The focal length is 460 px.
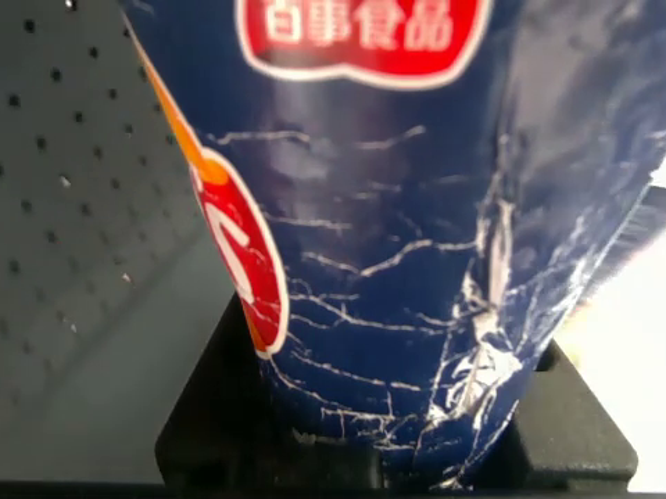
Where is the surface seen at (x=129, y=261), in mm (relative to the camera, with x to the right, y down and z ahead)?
(-143, 8, 322)

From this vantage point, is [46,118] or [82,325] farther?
[82,325]

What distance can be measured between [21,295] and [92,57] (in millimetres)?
137

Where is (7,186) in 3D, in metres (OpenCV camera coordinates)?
(-0.161, -0.031, 0.225)

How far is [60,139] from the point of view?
0.24 meters

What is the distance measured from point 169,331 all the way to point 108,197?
0.10 m

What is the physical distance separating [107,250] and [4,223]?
7.3 cm

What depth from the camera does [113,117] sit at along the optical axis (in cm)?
26.5

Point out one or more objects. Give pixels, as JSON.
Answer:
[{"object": "can", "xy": [444, 250]}]

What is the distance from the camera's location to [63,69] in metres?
0.23

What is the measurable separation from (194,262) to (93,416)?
129 mm

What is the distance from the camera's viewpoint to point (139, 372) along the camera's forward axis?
0.30 metres

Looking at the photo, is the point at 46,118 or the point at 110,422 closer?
the point at 46,118

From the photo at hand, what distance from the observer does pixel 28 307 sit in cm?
26.1

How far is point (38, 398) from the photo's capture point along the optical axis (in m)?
0.29

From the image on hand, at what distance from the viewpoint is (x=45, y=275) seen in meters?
0.26

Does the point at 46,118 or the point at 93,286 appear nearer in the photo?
the point at 46,118

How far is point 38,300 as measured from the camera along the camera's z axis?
0.27 m
